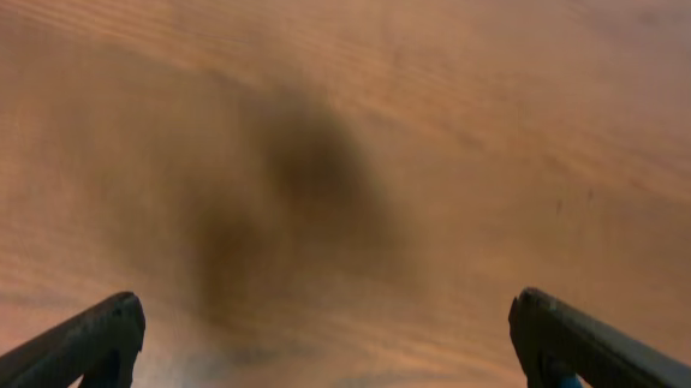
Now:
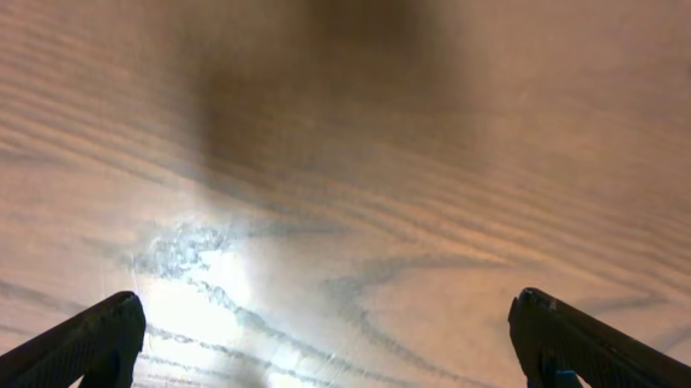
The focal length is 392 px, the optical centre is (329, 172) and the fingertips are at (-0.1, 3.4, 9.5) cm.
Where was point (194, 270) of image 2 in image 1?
out of view
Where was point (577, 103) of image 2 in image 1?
[485, 234]
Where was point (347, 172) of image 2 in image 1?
[314, 298]
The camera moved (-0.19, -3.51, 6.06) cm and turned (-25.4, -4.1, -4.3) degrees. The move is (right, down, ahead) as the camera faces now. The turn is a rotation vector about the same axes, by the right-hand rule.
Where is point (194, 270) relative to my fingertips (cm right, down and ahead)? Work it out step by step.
Same point in image 1: out of view, so can't triangulate
Estimated depth ≈ 20.2 cm
Right of the camera = (x - centre x) · depth / focal length = (194 - 329) · 20.2 / 392 = -7.0 cm
Down from the camera = (y - centre y) · depth / focal length = (270 - 172) · 20.2 / 392 = 5.0 cm
From the fingertips = (right, down, depth) - fingertips = (-7.0, 5.0, 20.2) - (-0.1, 3.4, 9.5) = (-6.9, 1.6, 10.7) cm
Between the fingers? no
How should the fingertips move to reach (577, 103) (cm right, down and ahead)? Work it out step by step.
Same point in image 1: (485, 234)
Lens distortion: small
With the camera's turn undone = (485, 234) rotated by (25.4, 4.1, 4.3) degrees = (524, 69)
Disparity in x = 524 - 577 = -53 px
Pixels from centre = 524 - 329 = 195 px
Depth = (focal length · move right - pixels from centre · move ahead) / disparity = (392 · (-0.19) - 195 · 6.06) / (-53) = (-74.48 - 1181.7) / (-53) = -1256.18 / (-53) = 23.7 cm
Right of the camera ≈ 15.2 cm
Down from the camera ≈ -4.2 cm
From the fingertips = (right, down, depth) - fingertips = (15.2, -4.2, 23.7) - (-0.1, 3.4, 9.5) = (15.3, -7.6, 14.2) cm
Between the fingers? no
